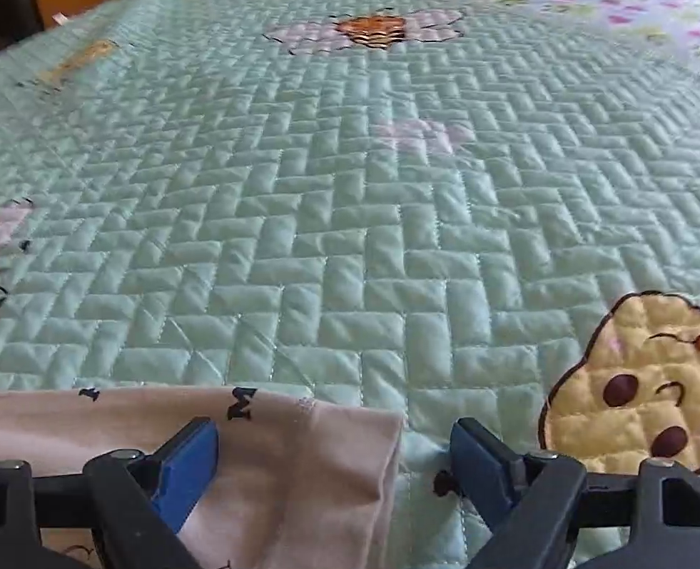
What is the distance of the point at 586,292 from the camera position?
6.52 inches

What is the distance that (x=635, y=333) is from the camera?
15.0 cm

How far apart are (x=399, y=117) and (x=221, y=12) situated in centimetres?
34.7

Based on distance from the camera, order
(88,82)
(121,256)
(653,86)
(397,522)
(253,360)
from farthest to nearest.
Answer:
(88,82) → (653,86) → (121,256) → (253,360) → (397,522)

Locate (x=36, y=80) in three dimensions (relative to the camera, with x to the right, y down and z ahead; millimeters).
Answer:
(-301, -201, 423)

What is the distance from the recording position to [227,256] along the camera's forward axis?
0.196 metres

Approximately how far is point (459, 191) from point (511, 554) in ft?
0.562

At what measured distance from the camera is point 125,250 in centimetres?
20.5

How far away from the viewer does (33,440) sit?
115 mm

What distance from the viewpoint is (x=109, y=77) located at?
0.385 metres

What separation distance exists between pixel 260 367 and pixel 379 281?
50mm

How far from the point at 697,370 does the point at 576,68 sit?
0.835 ft

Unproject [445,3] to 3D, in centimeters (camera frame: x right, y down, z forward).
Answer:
(9.3, -27.1, 45.7)

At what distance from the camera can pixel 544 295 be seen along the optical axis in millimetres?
166

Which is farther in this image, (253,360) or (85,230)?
(85,230)

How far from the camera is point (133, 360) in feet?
0.528

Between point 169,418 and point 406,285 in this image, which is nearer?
point 169,418

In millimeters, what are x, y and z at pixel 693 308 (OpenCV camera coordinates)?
(118, 7, 155)

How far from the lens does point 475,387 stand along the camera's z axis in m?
0.143

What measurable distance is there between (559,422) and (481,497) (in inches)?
1.75

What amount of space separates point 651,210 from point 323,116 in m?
0.172

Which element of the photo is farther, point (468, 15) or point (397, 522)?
point (468, 15)

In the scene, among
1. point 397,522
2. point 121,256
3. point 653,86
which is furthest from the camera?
point 653,86
